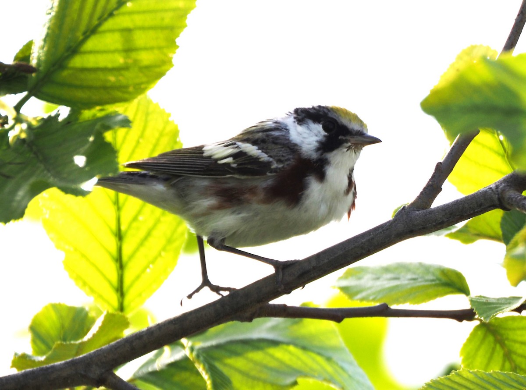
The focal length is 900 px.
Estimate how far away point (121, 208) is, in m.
0.313
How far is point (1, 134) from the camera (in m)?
0.241
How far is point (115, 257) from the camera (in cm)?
30.7
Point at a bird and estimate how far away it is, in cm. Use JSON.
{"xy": [256, 183], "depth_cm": 38.0}
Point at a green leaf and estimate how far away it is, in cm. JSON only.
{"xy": [119, 224], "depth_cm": 30.9}
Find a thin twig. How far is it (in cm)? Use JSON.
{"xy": [358, 313], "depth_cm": 28.6}
